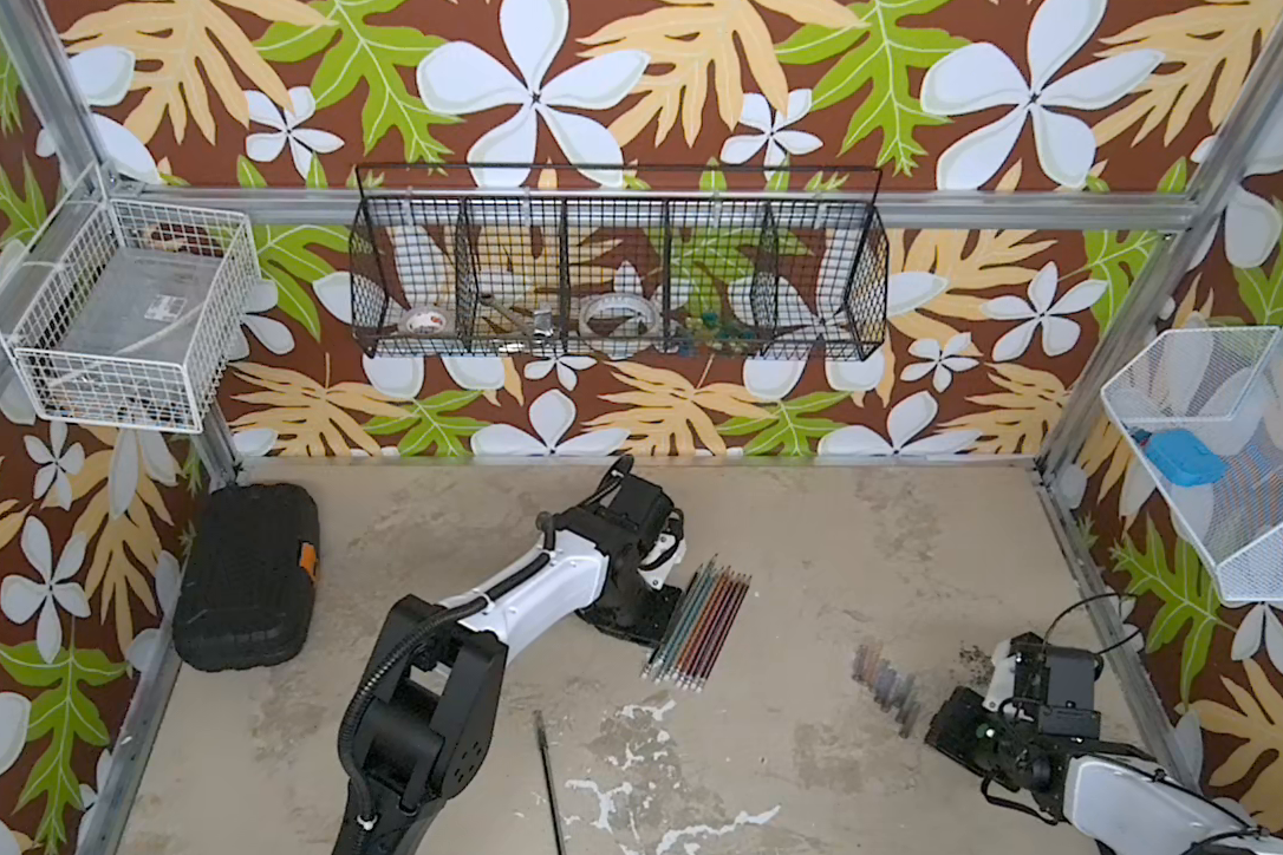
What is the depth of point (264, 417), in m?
1.22
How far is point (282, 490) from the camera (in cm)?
110.9
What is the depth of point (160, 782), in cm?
93.8
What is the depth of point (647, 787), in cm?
93.0
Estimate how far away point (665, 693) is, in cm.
100.0
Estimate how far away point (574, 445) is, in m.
1.26
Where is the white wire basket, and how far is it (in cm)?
(109, 345), 83.0 cm
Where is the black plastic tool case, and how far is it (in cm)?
(248, 583), 101.9 cm
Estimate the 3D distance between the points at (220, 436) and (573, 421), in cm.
49.3
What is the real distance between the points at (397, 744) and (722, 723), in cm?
46.4
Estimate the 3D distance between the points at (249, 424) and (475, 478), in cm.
32.8
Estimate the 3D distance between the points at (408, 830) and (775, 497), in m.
0.75
